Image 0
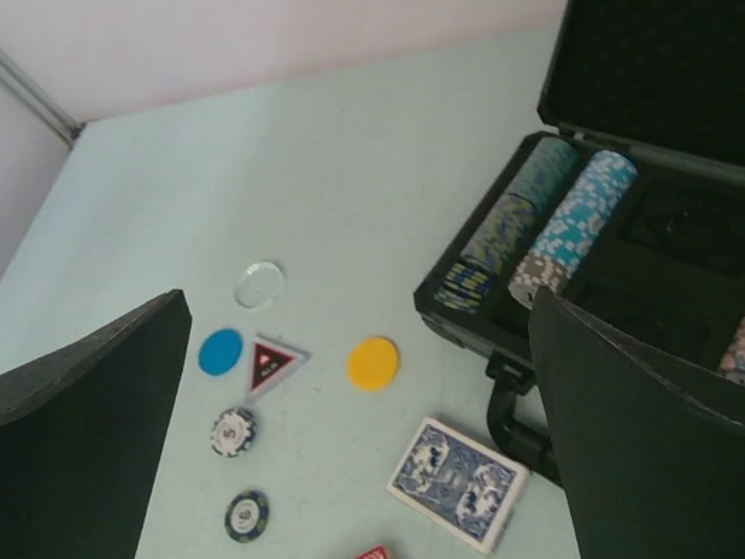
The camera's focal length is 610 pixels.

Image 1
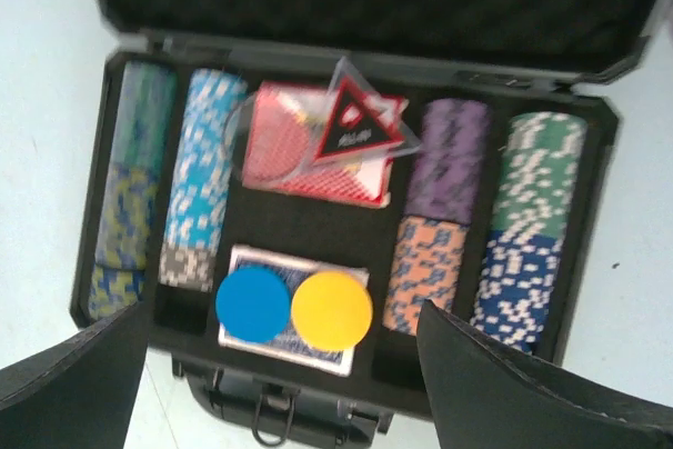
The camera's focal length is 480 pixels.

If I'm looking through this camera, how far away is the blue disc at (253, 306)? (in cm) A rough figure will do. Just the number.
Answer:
31
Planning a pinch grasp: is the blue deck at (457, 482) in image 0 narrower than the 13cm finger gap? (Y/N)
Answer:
Y
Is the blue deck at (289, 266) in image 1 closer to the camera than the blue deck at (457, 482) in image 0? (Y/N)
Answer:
Y
